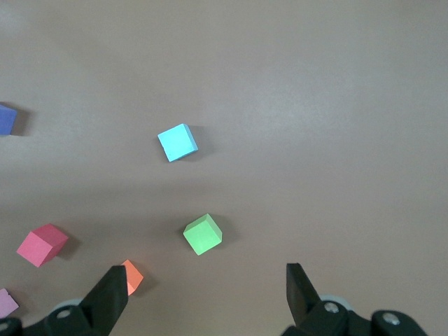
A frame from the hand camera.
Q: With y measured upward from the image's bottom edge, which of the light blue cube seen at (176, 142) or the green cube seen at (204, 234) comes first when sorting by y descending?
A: the light blue cube
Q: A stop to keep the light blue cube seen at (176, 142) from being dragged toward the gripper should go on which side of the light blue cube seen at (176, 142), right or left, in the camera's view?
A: right
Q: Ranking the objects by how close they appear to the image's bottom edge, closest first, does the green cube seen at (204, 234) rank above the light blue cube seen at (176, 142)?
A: yes
